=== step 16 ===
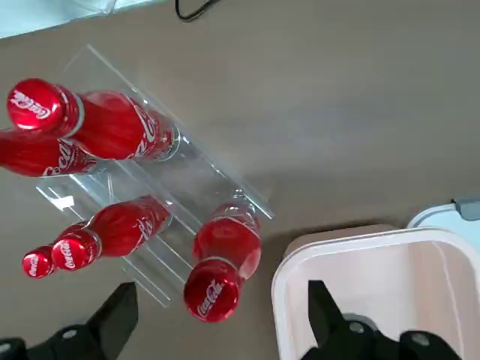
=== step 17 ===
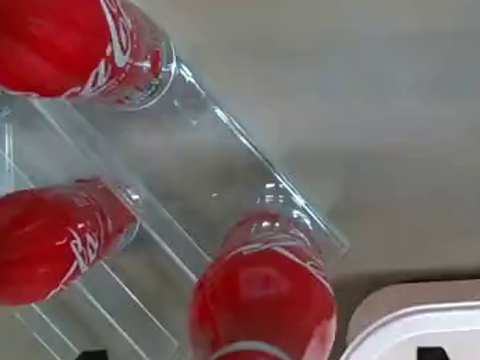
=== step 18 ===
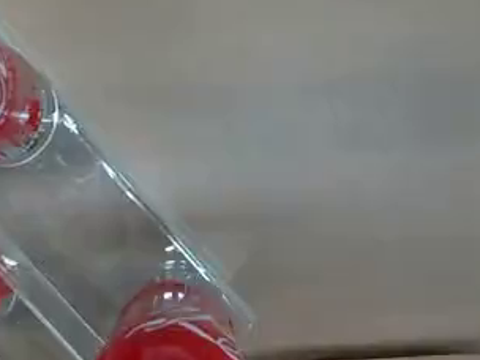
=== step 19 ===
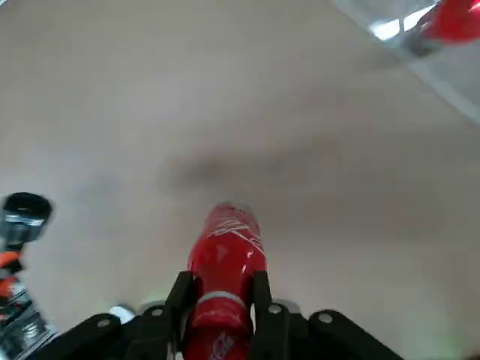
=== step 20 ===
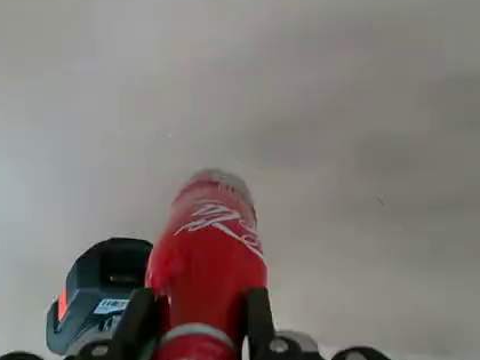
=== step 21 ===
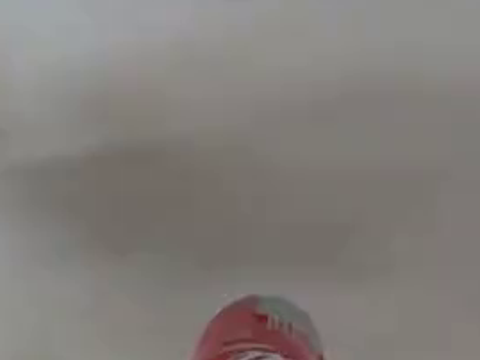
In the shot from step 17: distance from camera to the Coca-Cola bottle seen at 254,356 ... 4.9 in
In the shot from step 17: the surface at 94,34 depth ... 7.2 in
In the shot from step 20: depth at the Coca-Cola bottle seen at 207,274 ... 5.9 in
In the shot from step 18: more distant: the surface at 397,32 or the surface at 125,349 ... the surface at 397,32
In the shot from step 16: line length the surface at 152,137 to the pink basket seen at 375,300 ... 17.0 in
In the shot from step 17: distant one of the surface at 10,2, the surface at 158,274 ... the surface at 158,274
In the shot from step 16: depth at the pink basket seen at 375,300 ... 18.3 in
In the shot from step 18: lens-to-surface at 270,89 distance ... 17.4 in
